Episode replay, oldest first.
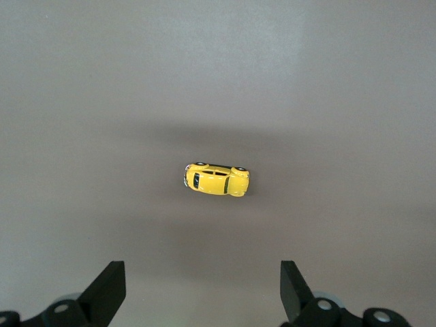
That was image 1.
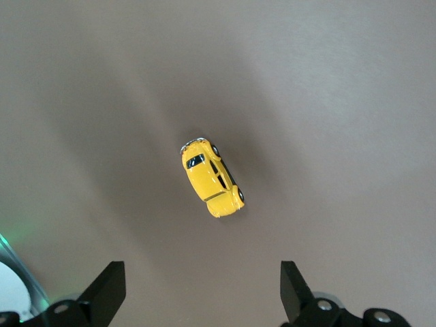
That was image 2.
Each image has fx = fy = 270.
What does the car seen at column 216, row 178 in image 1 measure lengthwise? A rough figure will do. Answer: 11 cm
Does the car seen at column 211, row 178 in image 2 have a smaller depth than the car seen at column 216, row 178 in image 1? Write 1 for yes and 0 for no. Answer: 1
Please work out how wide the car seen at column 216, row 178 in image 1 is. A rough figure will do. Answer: 5 cm
